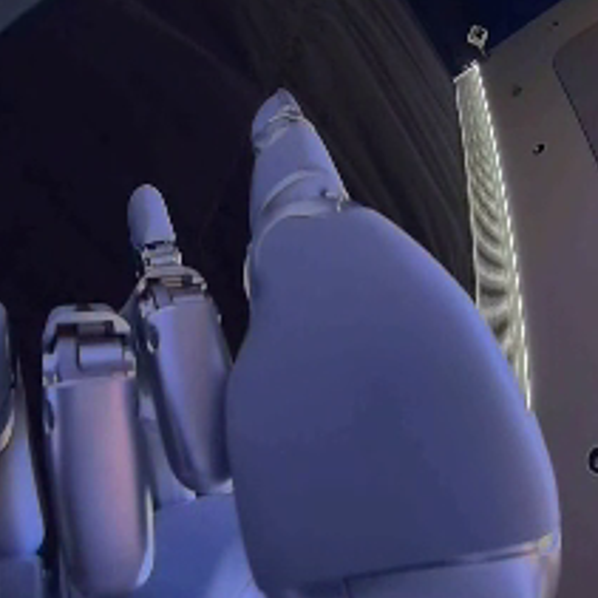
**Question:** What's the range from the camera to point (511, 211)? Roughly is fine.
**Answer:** Around 6 ft

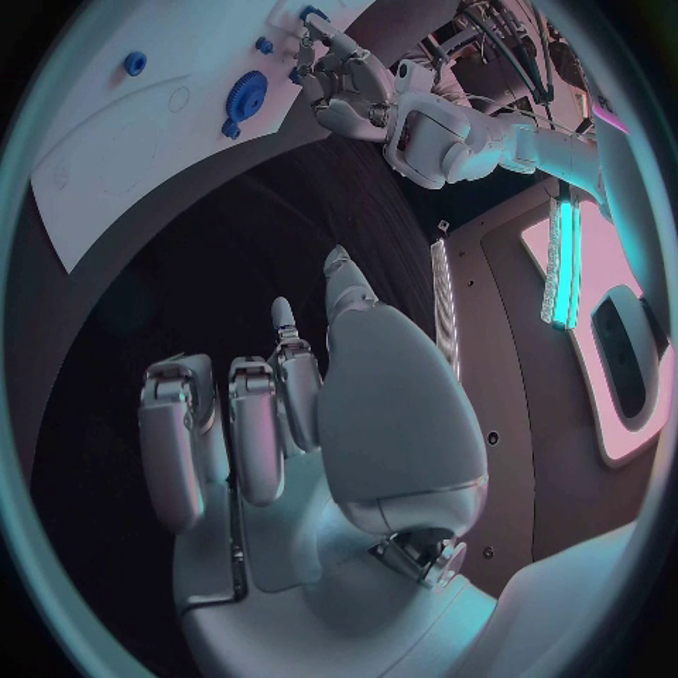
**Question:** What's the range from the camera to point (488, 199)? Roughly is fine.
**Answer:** Around 6 ft

